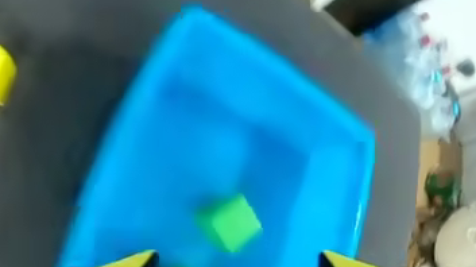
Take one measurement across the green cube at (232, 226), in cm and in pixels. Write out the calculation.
True size ≈ 3.3 cm
Opposite edges: (217, 203), (244, 245)
Size in pixels = √((244 − 217)² + (245 − 203)²) = 50 px
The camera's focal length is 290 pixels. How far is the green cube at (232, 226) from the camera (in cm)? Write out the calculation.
Depth = focal length × true size ÷ size in pixels = 290 × 3.3 ÷ 50 = 19.1 cm
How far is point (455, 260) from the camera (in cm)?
103.4
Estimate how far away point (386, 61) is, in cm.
130.0
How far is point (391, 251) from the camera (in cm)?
32.3
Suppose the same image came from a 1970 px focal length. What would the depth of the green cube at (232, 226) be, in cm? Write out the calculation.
Depth = focal length × true size ÷ size in pixels = 1970 × 3.3 ÷ 50 = 130.0 cm
